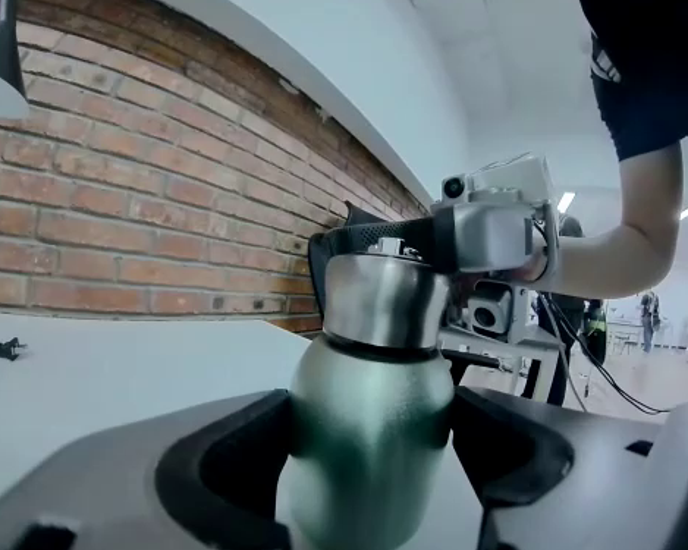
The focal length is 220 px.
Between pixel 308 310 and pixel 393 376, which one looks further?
pixel 308 310

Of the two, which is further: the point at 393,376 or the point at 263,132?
the point at 263,132

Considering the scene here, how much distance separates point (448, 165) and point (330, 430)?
1661mm

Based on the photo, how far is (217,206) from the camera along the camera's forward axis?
0.48 meters

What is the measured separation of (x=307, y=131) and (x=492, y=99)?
2441 millimetres

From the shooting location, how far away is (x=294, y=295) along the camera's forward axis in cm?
66.5

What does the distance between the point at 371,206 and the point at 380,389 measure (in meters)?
0.94

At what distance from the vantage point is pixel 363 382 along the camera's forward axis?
0.252ft

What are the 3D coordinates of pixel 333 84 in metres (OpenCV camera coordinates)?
(-0.043, -0.534, 0.519)

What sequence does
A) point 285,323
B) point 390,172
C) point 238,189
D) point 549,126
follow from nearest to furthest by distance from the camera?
point 238,189
point 285,323
point 390,172
point 549,126

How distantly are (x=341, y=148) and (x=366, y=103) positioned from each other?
0.607ft

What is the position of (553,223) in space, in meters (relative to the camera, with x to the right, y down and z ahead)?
(0.141, -0.037, 0.110)

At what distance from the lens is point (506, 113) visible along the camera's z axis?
1.71 metres

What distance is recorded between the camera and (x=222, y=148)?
463 mm

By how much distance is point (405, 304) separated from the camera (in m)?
0.08

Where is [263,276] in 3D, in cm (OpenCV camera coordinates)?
(-21.5, 0.3, 58.3)

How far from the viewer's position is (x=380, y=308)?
0.268 ft

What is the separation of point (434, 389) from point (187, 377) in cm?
27.6

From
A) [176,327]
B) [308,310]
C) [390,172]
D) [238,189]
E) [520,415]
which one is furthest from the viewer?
[390,172]

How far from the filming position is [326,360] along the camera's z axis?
8.6 centimetres

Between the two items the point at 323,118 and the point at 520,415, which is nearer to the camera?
the point at 520,415

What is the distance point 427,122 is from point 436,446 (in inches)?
54.83

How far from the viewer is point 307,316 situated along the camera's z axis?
71.0 cm
